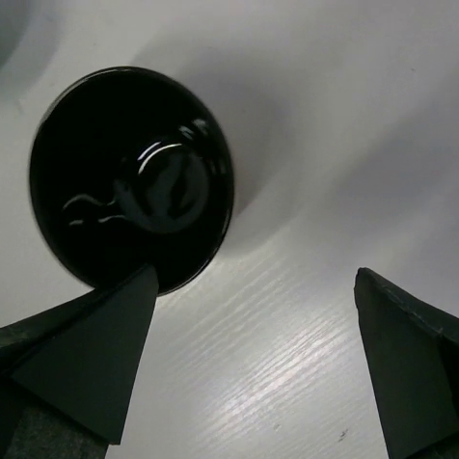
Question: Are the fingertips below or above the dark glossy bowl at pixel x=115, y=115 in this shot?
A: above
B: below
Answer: B

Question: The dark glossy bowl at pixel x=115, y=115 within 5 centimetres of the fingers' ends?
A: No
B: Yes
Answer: A

